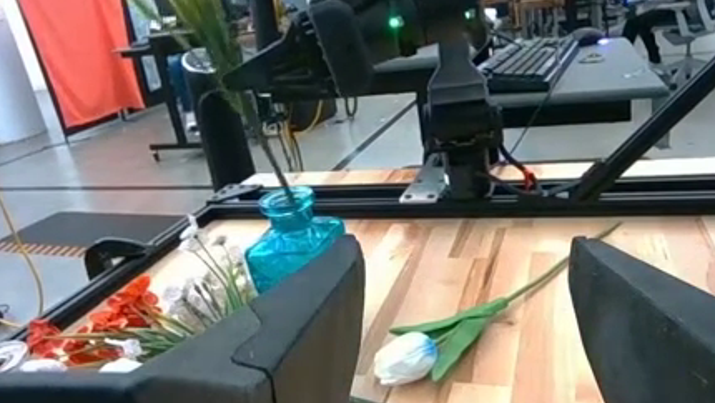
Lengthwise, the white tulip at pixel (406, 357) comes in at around 4.7 cm.
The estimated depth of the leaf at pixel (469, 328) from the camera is 44.2 cm.
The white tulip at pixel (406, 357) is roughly 3.3 cm across.
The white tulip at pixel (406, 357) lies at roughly 39.2 cm from the camera.
